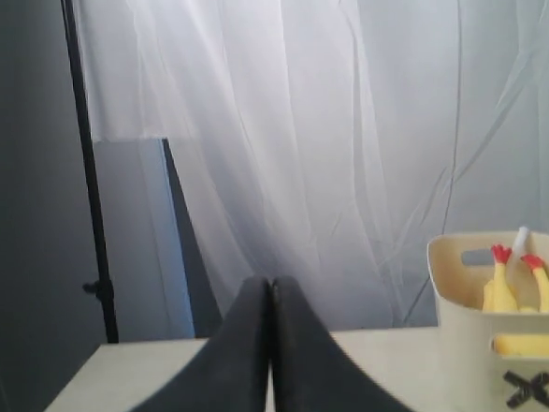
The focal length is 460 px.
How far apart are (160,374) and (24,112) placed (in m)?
0.63

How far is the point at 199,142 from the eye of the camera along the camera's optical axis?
3.028 feet

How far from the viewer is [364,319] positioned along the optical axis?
3.118 feet

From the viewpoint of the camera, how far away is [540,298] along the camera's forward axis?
64.5 cm

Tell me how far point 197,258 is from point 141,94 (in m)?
0.37

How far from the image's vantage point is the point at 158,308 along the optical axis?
1086 mm

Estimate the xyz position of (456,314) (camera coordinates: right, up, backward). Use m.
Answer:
(0.198, -0.117, -0.515)

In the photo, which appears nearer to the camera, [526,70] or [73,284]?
[526,70]

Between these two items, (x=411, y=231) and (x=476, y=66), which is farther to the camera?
(x=411, y=231)

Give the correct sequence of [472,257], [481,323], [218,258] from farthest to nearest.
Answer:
1. [218,258]
2. [472,257]
3. [481,323]

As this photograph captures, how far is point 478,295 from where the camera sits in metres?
0.73

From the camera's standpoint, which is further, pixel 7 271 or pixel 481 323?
pixel 7 271

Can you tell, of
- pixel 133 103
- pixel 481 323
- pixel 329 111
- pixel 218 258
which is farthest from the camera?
pixel 218 258

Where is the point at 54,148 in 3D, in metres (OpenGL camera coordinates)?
(-0.470, 0.123, -0.981)

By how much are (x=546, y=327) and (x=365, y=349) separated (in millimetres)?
286

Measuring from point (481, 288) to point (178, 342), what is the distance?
0.50 meters

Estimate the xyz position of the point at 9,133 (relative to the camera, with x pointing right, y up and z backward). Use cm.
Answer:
(-57.5, 15.8, -99.6)

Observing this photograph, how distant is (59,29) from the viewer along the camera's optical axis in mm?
899

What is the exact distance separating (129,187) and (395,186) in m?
0.56

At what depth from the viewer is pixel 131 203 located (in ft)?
3.33

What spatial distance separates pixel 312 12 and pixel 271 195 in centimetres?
34.4

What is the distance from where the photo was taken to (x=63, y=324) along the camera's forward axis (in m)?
1.09

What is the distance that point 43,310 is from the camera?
111.0 cm
